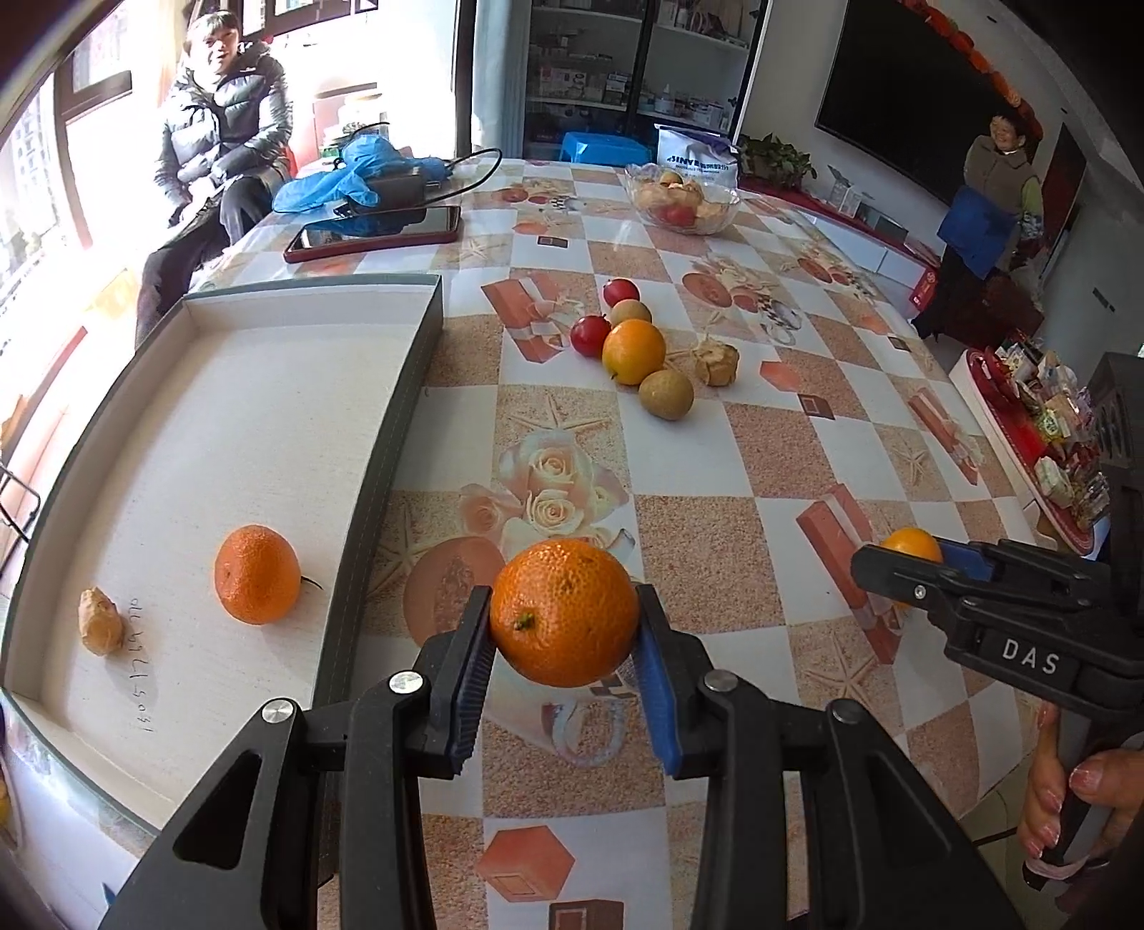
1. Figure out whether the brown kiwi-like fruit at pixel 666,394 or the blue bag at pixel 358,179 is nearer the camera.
brown kiwi-like fruit
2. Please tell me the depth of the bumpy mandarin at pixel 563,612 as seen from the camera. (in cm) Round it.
9
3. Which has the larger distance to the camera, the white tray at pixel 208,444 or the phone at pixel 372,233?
phone
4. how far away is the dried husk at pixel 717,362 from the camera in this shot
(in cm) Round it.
23
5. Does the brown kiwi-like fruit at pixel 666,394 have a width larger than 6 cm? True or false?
False
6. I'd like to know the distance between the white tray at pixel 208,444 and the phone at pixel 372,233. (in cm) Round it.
24
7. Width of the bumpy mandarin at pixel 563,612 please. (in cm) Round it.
4
